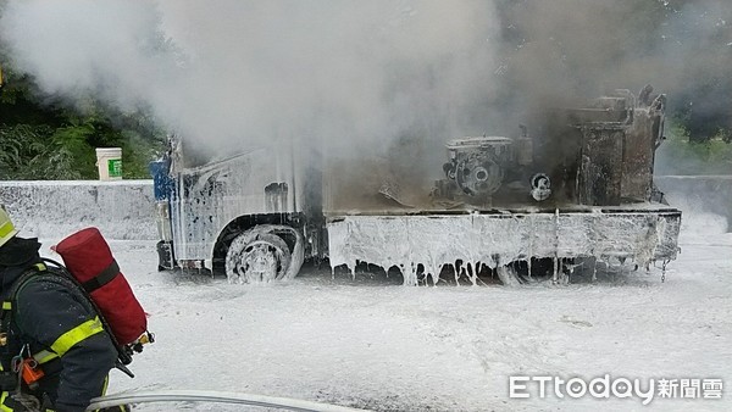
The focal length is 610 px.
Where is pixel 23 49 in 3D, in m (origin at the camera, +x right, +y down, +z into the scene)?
(-4.10, -1.88, 7.26)

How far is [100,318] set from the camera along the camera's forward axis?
2.66 m

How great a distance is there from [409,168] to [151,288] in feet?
11.3

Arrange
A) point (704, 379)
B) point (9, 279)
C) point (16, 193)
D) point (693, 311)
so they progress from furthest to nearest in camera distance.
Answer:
point (16, 193)
point (693, 311)
point (704, 379)
point (9, 279)

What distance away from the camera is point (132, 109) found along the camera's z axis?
12148mm

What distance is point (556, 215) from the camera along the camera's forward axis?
6586mm

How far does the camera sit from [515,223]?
662 cm

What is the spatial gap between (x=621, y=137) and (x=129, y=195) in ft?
23.1

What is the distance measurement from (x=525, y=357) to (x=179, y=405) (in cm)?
262

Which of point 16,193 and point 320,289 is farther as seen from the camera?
point 16,193

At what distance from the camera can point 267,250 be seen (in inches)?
272

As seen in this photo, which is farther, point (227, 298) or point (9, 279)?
point (227, 298)

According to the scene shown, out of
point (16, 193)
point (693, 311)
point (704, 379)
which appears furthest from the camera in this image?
point (16, 193)

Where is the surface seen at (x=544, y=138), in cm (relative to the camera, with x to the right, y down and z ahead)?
(220, -83, 746)

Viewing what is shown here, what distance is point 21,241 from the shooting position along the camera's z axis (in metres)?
2.54

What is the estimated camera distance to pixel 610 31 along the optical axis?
8664 mm

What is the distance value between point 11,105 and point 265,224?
33.3ft

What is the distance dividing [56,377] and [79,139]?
39.9 feet

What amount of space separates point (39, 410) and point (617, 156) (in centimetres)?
619

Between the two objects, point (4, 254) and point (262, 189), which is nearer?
point (4, 254)

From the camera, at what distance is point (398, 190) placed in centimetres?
752

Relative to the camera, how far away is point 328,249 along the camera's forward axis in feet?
22.6

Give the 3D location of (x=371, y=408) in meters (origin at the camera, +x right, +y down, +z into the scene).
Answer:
(0.04, 1.37, 4.09)
